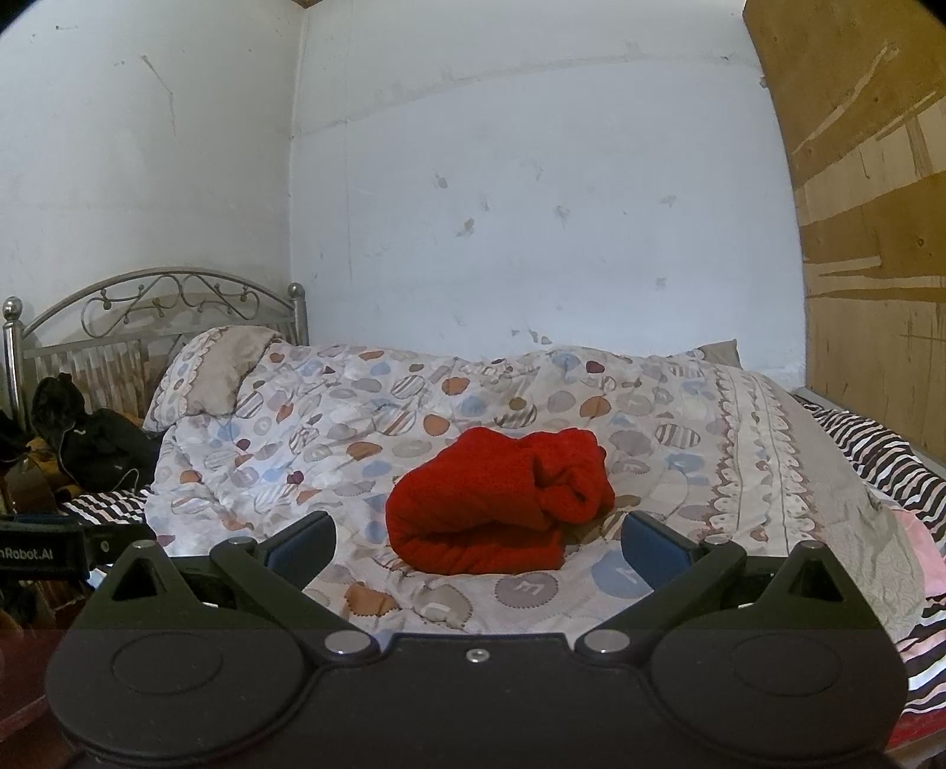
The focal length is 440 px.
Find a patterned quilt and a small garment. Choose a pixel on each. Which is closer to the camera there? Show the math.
Patterned quilt: pixel (680, 425), depth: about 72.9 cm
Small garment: pixel (497, 503), depth: about 40.0 cm
Depths: 40.0 < 72.9
Closer: small garment
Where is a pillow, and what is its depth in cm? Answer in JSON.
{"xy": [219, 373], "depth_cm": 100.5}
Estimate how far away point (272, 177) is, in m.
1.884
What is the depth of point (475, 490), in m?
0.405
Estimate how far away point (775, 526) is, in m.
0.380
